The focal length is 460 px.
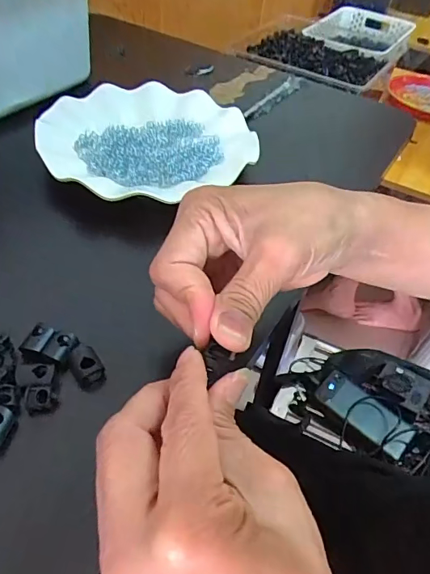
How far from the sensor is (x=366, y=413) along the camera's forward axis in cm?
69.6

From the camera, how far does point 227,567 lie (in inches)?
5.02

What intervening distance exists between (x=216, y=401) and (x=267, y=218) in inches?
3.44

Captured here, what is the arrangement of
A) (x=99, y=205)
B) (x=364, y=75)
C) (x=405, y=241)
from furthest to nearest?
(x=364, y=75) → (x=99, y=205) → (x=405, y=241)

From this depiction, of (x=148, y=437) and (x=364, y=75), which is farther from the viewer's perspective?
(x=364, y=75)

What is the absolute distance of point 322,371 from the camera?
2.442 feet

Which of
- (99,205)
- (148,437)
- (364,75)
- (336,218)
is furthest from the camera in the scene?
(364,75)

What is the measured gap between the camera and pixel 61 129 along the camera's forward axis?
0.394 meters

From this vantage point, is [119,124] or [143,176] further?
[119,124]

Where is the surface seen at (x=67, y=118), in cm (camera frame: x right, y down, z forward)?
(-13.2, -15.1, 40.8)

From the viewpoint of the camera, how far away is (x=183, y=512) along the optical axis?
132 mm

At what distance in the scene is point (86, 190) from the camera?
340 millimetres

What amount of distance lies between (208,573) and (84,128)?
37.7 cm

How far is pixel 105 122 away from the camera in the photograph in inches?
16.79

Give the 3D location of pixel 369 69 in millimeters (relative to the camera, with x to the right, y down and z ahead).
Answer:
(331, -466, 975)

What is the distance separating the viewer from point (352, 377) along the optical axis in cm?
72.9

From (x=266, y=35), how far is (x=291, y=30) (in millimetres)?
108

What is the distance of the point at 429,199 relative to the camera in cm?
86.0

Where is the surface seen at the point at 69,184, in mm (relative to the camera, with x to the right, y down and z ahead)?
(-110, -77, 344)

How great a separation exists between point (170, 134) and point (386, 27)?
1.067m

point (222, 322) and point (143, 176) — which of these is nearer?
point (222, 322)

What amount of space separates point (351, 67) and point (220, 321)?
951 millimetres

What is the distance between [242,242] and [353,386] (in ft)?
1.846
